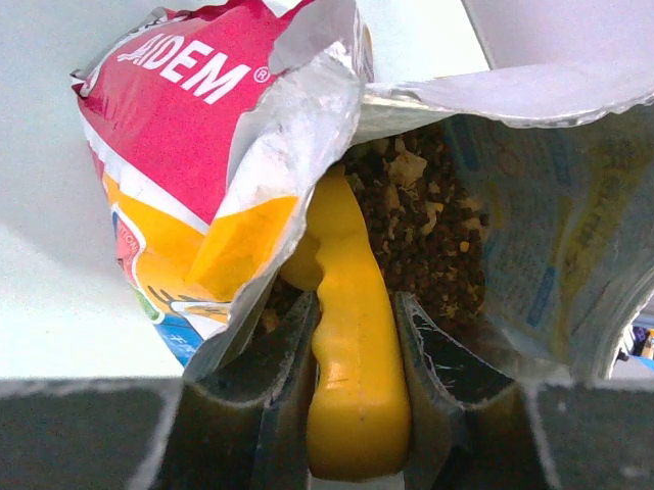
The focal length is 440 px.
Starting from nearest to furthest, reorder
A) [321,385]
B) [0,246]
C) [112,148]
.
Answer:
[321,385] < [112,148] < [0,246]

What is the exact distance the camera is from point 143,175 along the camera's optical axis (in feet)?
0.613

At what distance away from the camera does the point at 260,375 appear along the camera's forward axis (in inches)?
3.20

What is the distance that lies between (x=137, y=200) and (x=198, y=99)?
0.160 feet

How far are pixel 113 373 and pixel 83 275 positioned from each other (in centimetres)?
7.1

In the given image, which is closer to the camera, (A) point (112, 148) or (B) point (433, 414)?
(B) point (433, 414)

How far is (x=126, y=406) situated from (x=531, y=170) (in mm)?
228

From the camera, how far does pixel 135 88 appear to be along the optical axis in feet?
0.698

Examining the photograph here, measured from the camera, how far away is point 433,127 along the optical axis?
0.274 metres

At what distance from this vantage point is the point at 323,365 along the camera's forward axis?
0.320 feet

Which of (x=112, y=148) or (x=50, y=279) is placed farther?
(x=50, y=279)

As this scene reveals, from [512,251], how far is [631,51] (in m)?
0.396

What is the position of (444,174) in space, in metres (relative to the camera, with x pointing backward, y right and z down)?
(-0.284, 0.078, -0.047)

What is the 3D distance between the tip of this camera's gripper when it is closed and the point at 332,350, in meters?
0.049

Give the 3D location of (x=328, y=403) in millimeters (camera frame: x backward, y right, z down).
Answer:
(-88, 1, 32)

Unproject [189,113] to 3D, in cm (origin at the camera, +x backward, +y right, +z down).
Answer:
(-18.1, -5.4, -5.3)

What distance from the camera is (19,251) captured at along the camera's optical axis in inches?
11.15

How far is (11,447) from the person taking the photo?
0.033 m

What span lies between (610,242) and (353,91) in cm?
14.3

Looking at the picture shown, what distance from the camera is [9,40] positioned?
0.275 meters

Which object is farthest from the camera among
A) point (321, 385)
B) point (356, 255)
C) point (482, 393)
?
point (356, 255)

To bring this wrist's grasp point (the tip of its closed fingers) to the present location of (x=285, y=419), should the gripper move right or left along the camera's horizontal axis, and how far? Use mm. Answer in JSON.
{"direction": "left", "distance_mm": 19}

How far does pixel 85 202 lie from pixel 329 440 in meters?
0.274

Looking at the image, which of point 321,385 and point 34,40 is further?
point 34,40

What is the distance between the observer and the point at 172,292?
0.585ft

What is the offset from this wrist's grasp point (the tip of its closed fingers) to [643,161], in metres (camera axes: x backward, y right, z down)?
(-0.005, 0.107, -0.049)

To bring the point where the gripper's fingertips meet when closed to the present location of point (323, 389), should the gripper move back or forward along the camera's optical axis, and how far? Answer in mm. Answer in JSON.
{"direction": "back", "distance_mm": 58}
